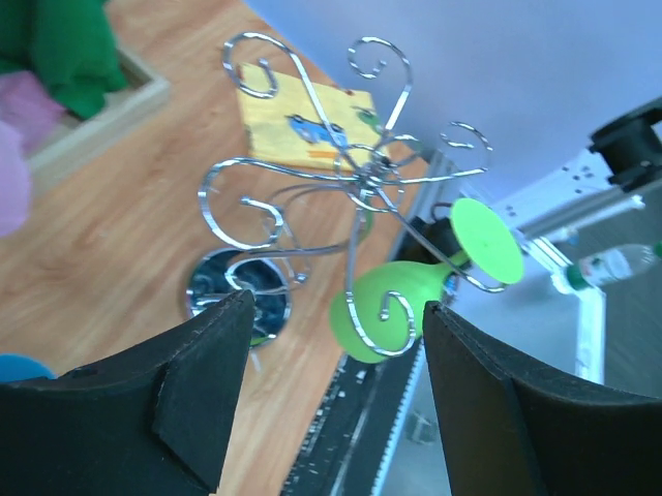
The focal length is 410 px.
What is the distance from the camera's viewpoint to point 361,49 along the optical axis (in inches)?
31.37

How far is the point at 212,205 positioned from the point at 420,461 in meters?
0.48

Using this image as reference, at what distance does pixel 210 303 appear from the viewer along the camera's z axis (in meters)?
0.50

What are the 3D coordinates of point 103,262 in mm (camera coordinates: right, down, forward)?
(-277, 13, 475)

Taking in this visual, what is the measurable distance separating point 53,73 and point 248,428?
450 millimetres

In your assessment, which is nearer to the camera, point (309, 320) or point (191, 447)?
point (191, 447)

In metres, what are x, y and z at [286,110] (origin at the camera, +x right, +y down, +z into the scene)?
(-0.089, -0.244, 0.694)

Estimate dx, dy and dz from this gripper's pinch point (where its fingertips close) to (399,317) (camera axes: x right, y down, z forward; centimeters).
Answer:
(5.4, 3.8, 19.6)

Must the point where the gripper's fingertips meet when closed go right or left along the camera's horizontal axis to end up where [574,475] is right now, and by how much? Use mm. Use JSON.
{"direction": "right", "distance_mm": 35}

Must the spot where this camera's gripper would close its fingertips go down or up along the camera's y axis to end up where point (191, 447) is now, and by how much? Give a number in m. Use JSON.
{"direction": "down", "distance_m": 0.026}

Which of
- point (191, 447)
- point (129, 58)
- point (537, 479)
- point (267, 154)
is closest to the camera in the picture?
point (537, 479)

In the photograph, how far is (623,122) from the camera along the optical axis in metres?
0.49

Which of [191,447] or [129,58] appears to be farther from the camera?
[129,58]

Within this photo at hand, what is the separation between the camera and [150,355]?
85 mm

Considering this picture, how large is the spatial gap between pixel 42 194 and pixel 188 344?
49.5 centimetres

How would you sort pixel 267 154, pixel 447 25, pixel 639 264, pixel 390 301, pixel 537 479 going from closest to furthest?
pixel 537 479 < pixel 390 301 < pixel 267 154 < pixel 447 25 < pixel 639 264

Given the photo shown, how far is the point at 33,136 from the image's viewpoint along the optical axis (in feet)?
1.53

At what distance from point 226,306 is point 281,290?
1.416ft

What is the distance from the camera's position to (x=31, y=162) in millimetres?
428

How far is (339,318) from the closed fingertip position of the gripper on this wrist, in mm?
238

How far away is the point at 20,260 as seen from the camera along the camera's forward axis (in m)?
0.43

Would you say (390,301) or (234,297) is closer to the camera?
(234,297)

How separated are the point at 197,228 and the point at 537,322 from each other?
71.4 centimetres

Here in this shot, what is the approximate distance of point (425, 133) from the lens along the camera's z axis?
0.88m

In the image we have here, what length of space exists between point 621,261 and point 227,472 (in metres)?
0.83

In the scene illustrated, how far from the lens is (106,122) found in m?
0.49

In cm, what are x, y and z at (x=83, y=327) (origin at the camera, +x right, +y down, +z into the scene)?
(-28.1, 8.3, 44.2)
